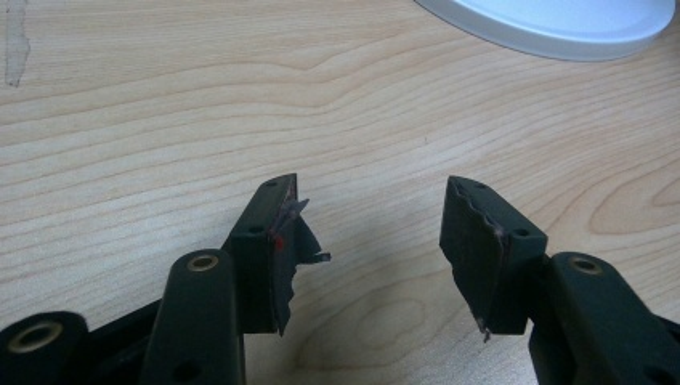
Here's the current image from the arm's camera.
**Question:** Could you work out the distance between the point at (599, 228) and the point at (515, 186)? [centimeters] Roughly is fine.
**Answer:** 4 cm.

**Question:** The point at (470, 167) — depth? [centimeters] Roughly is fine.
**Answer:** 15 cm.

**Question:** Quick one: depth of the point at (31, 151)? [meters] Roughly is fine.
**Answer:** 0.13 m.

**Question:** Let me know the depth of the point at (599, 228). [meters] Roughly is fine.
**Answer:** 0.14 m.

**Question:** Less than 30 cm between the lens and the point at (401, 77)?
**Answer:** Yes.

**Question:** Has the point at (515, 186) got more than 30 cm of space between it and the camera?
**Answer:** No.

